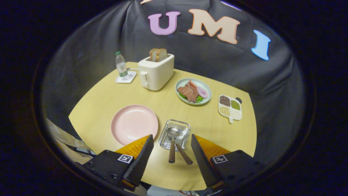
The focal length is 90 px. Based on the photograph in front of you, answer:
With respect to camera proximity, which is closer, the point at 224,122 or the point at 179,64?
the point at 224,122

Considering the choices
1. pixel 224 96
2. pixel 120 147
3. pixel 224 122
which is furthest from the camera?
pixel 224 96

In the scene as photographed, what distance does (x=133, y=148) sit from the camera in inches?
3.54

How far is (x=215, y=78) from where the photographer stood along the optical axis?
2.127ft

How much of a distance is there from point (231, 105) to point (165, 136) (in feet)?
1.211

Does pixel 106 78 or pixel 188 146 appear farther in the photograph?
pixel 106 78

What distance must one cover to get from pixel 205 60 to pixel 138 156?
0.692 m

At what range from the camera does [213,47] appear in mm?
461

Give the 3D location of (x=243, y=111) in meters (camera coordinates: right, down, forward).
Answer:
(0.391, 0.065, 0.412)

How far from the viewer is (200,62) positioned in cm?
59.2

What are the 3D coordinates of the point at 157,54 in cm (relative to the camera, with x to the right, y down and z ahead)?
(-8.9, -25.9, 37.3)

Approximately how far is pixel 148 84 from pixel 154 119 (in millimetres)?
202

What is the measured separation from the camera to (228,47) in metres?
0.412

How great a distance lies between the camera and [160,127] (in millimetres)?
333

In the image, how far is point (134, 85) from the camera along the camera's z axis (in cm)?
47.9

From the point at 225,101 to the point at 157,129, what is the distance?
1.225 feet

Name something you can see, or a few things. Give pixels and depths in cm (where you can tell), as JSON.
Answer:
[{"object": "wire cutlery holder", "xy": [175, 134]}, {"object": "pink plate", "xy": [134, 124], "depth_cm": 32.4}, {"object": "yellow round table", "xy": [108, 95], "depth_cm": 41.1}]

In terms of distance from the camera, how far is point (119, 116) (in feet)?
1.071
